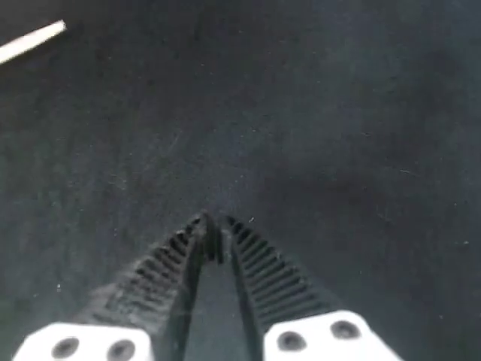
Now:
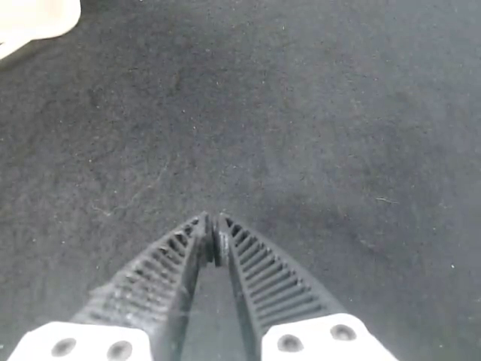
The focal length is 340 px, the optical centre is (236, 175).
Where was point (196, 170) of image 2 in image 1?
[214, 133]
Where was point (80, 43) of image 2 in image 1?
out of view
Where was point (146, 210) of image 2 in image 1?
[164, 174]
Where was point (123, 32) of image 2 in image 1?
out of view
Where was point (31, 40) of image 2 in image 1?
out of view
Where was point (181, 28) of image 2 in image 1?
out of view
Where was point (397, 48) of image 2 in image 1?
out of view
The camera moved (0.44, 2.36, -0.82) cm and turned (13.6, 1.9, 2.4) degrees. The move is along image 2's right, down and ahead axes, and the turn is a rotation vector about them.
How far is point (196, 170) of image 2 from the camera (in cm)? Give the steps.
Same point in image 1: (214, 133)
Lens distortion: small
Without the rotation = (214, 133) rotated by (-13.6, -1.9, -2.4) degrees = (203, 215)
Disparity in y = 215 - 170 = 45 px
Pixels from centre = 215 - 175 = 40 px
Depth = (focal length · move down - pixels from centre · move ahead) / disparity = (340 · 2.36 - 40 · (-0.82)) / 45 = (802.4 - (-32.8)) / 45 = 835.2 / 45 = 18.6 cm
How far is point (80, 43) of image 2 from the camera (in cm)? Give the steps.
Same point in image 1: out of view, so can't triangulate
Depth ≈ 20.4 cm
